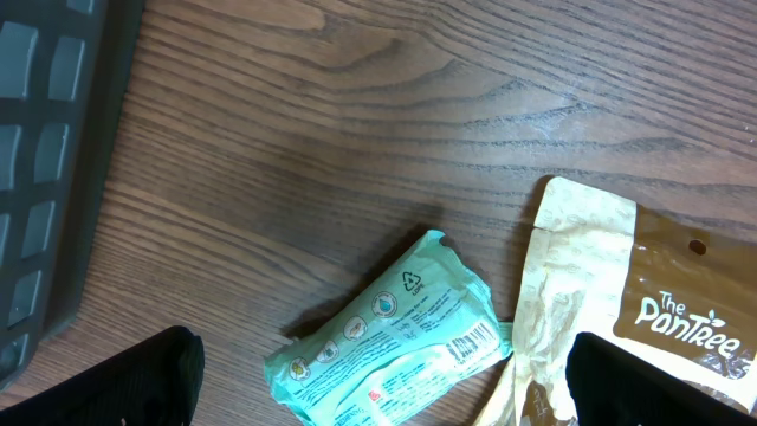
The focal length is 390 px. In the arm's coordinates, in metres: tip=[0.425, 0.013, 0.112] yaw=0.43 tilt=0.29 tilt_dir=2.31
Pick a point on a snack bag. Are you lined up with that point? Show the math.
Snack bag: at (640, 279)
Spot straight below the gripper: (397, 237)
Error right in the picture ≈ 0.111 m
Error up in the picture ≈ -0.008 m
Picture right, in the arm's axes = (cos(yaw), sin(yaw)) = (cos(0.43), sin(0.43)) = (0.909, 0.417)
Picture up, in the arm's axes = (-sin(yaw), cos(yaw)) = (-0.417, 0.909)
Move = error right × picture right + error up × picture up = 0.111 × (0.909, 0.417) + (-0.008) × (-0.417, 0.909) = (0.104, 0.039) m
Goal = tip + move = (0.425, 0.013) + (0.104, 0.039) = (0.529, 0.052) m
Distance to move = √(0.104² + 0.039²) = 0.111 m
Lined up (within 0.02 m)? 0.111 ≥ 0.02, so no
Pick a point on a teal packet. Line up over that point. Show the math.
Teal packet: at (416, 335)
Spot straight below the gripper: (397, 237)
Error right in the picture ≈ 0.013 m
Error up in the picture ≈ -0.044 m
Picture right, in the arm's axes = (cos(yaw), sin(yaw)) = (cos(0.43), sin(0.43)) = (0.909, 0.417)
Picture up, in the arm's axes = (-sin(yaw), cos(yaw)) = (-0.417, 0.909)
Move = error right × picture right + error up × picture up = 0.013 × (0.909, 0.417) + (-0.044) × (-0.417, 0.909) = (0.030, -0.035) m
Goal = tip + move = (0.425, 0.013) + (0.030, -0.035) = (0.455, -0.022) m
Distance to move = √(0.030² + (-0.035)²) = 0.046 m
Lined up before the move (within 0.02 m)? 0.046 ≥ 0.02, so no
